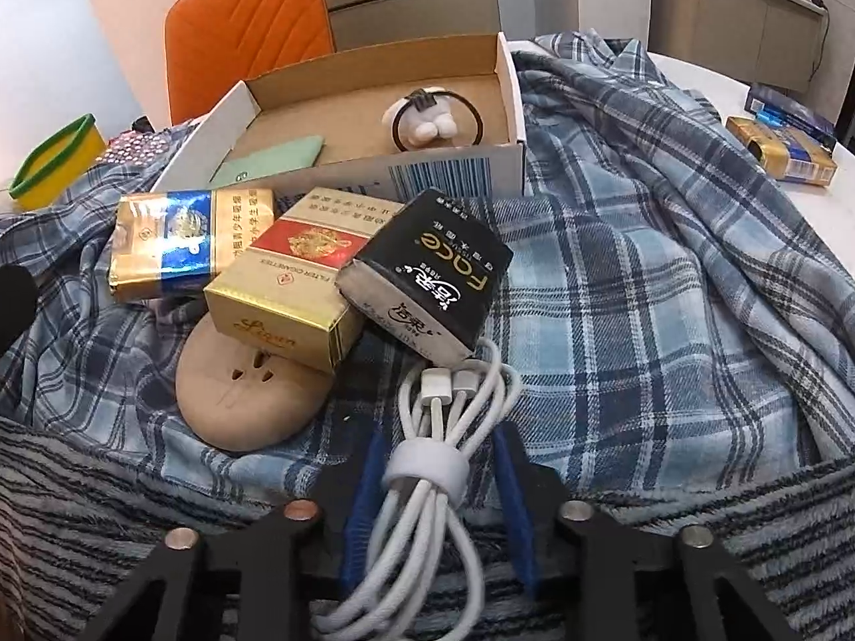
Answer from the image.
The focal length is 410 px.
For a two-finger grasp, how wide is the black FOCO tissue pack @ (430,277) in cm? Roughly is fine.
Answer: About 5 cm.
